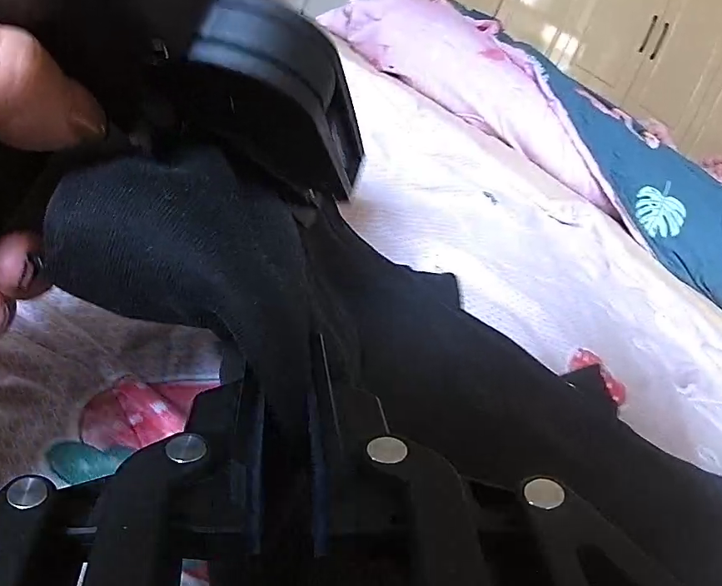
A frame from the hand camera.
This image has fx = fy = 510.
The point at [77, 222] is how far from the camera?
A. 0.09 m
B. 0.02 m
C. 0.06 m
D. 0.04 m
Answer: A
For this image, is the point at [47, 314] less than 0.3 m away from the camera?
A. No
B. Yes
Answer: B
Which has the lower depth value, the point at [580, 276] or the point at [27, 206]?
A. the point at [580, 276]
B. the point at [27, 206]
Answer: B
